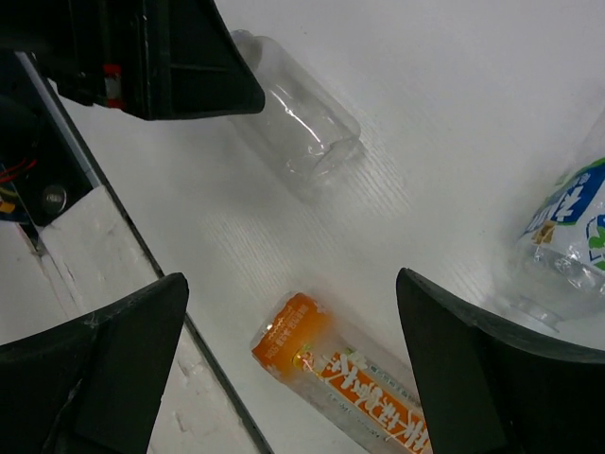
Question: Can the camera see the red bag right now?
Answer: no

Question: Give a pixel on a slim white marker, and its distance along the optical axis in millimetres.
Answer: I don't see the slim white marker anywhere in the frame.

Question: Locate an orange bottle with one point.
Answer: column 340, row 374

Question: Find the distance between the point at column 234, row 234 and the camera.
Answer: 342 mm

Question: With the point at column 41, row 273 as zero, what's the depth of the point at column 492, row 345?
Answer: -312 mm

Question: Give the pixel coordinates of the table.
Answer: column 454, row 113

